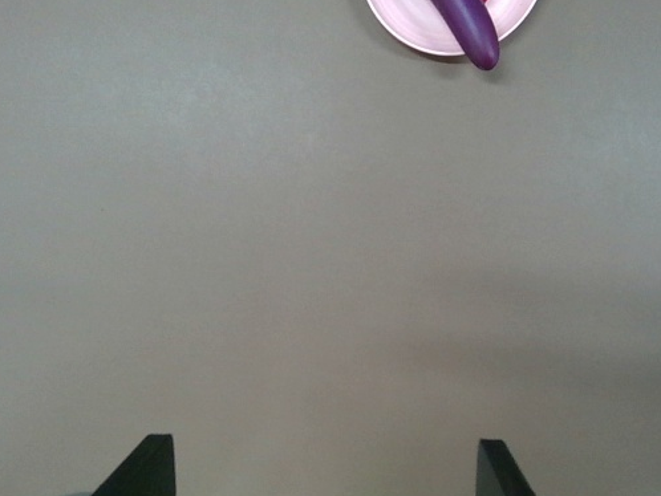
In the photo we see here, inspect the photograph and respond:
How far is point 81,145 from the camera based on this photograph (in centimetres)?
63.4

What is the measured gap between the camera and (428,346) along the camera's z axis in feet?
2.07

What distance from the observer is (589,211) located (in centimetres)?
58.9

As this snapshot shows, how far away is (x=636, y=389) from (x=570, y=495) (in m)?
0.17

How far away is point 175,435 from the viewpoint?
0.68 m

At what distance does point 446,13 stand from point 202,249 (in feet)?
1.25

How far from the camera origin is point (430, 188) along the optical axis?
0.60 metres

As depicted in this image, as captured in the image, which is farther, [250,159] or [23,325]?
[23,325]

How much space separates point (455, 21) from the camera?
526 mm

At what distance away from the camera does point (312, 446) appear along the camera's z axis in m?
0.66

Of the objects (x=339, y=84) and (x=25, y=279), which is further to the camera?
(x=25, y=279)

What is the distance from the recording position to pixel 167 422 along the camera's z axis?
0.68 metres

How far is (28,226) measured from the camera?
654 mm

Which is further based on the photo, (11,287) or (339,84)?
(11,287)

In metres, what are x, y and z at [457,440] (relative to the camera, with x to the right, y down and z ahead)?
(0.164, 0.250, 0.644)

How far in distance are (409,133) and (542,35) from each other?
180 mm

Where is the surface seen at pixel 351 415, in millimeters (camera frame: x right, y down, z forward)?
(27, 217, 653)

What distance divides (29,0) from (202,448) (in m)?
0.58

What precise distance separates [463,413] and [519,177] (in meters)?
0.30

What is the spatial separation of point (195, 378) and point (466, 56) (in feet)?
1.65

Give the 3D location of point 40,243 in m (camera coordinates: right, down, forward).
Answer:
(-0.359, -0.005, 0.656)
